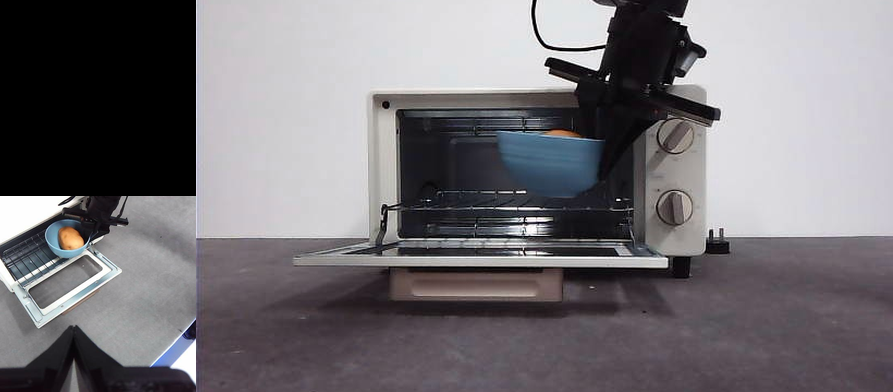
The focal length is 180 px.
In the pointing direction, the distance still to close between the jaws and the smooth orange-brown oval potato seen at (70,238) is 43.3 cm.
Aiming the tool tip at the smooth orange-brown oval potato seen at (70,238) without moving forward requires 0.9 cm left and 3.7 cm up.
